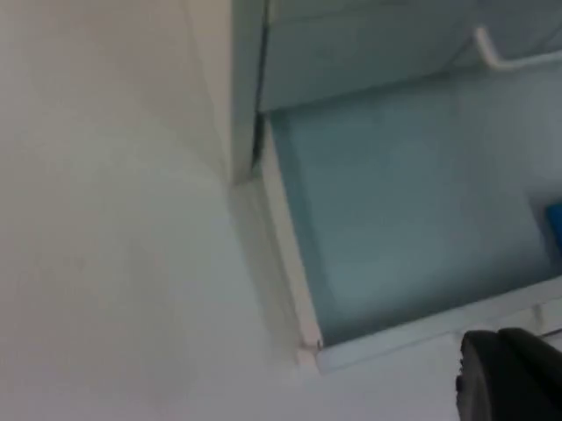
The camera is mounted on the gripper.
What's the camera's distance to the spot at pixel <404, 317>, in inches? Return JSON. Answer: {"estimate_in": 15.1}
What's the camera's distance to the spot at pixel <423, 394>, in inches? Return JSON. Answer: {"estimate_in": 14.6}
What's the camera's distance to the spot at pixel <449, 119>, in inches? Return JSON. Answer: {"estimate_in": 17.3}
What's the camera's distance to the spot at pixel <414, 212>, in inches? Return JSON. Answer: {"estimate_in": 16.3}
